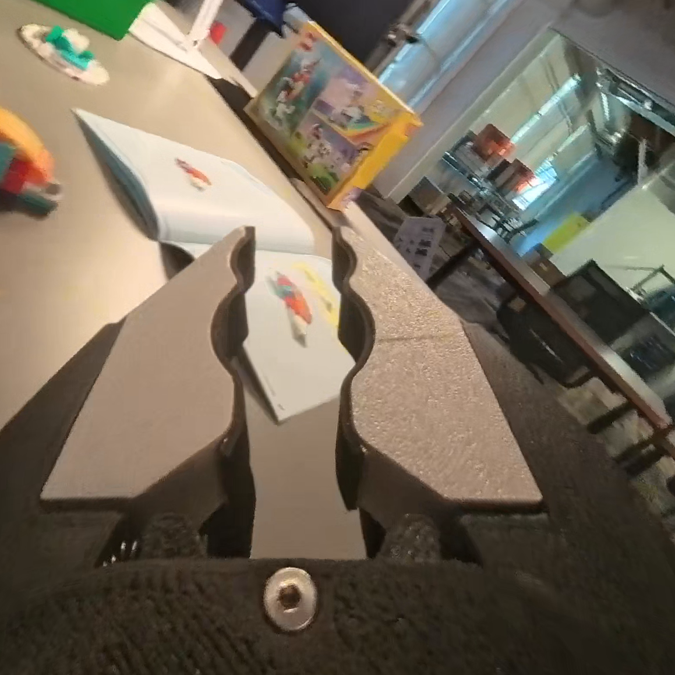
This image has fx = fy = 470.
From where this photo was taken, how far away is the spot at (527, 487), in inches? 2.8 inches or so.
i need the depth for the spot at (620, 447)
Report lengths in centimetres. I'd estimate 489.2 centimetres.
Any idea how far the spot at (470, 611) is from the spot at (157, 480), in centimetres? Straight line: 4.2 centimetres.
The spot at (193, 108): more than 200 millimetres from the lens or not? yes
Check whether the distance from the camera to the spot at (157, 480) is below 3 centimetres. no
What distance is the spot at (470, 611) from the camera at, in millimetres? The depth is 55 millimetres.
